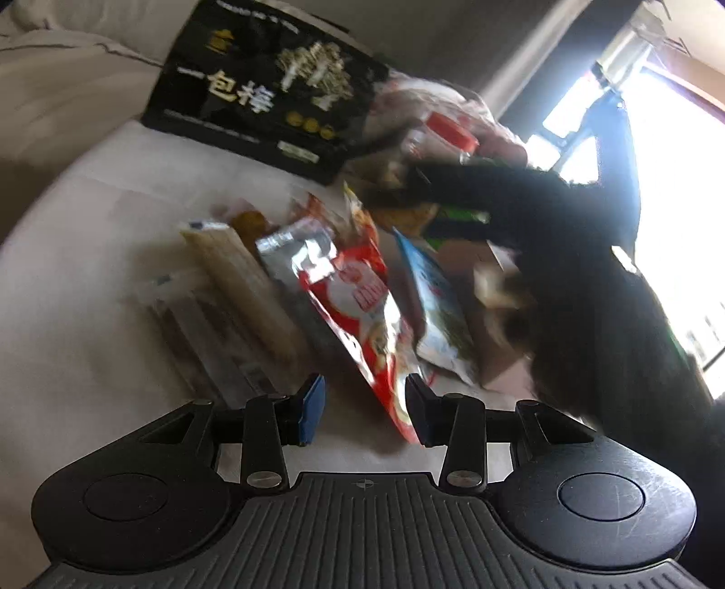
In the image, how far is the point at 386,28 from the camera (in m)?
0.881

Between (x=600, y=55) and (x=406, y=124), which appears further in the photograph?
(x=600, y=55)

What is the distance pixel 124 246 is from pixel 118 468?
0.570 feet

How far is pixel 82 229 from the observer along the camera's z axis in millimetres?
161

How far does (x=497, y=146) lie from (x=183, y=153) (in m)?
0.445

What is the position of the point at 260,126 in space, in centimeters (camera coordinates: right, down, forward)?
(-10.9, -18.3, 31.4)

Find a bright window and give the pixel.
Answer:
(670, 181)

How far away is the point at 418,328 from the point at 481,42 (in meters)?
0.951

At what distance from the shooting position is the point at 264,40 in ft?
0.872

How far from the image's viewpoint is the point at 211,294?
0.183 meters

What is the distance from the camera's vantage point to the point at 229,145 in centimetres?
31.3

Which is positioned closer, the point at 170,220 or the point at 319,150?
the point at 170,220

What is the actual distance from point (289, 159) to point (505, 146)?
336mm

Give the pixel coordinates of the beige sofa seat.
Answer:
(69, 281)

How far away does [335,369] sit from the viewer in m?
0.211

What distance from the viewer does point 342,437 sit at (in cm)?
18.0

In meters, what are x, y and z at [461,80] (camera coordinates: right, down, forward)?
(0.274, -0.610, 0.776)

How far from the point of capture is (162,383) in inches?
5.55

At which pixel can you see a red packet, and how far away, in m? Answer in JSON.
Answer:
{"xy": [357, 309], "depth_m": 0.194}

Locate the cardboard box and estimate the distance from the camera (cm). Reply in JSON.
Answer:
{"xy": [493, 357], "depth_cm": 28.7}

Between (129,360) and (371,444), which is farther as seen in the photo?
(371,444)
